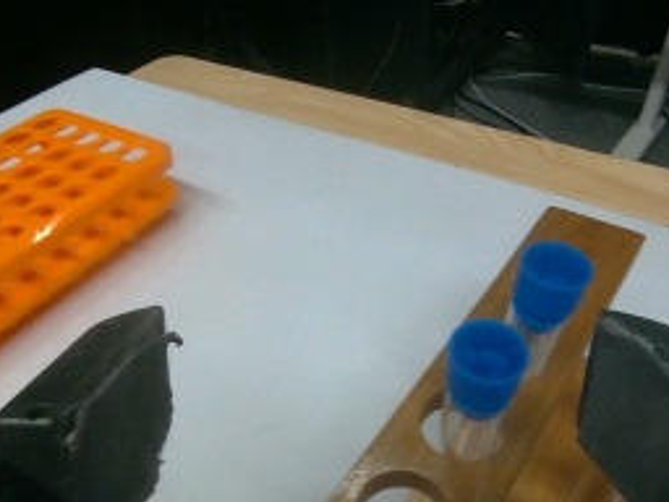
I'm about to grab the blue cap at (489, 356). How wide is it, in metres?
0.015 metres
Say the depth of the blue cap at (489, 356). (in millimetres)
118 millimetres
